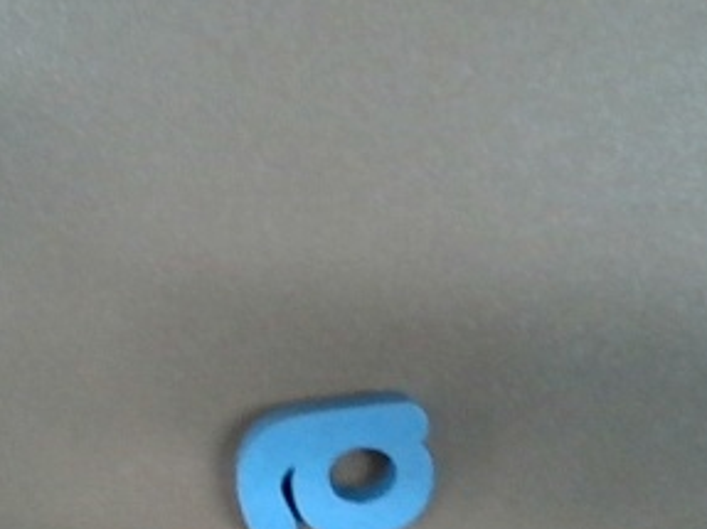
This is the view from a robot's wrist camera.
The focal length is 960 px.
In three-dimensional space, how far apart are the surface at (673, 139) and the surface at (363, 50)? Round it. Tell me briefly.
About 5 cm.
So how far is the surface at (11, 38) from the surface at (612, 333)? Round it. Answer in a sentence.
I get 11 cm.
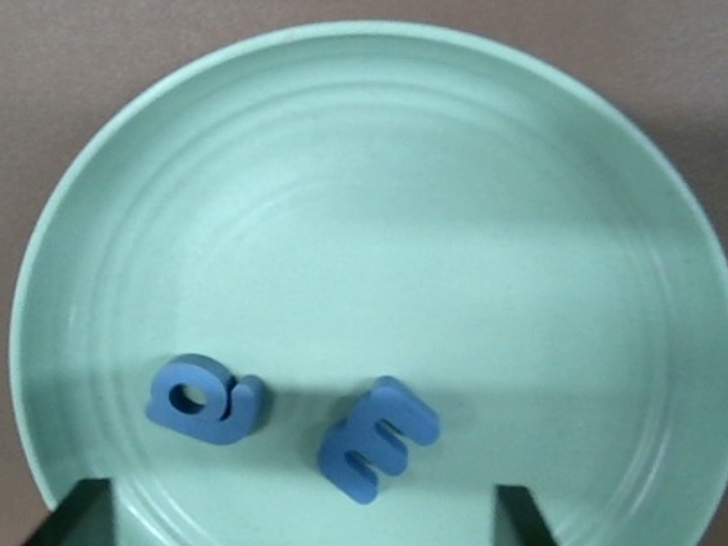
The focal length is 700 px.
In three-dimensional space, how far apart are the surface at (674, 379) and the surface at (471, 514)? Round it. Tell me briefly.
About 7 cm.
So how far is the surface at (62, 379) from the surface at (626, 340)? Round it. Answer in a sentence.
I get 17 cm.
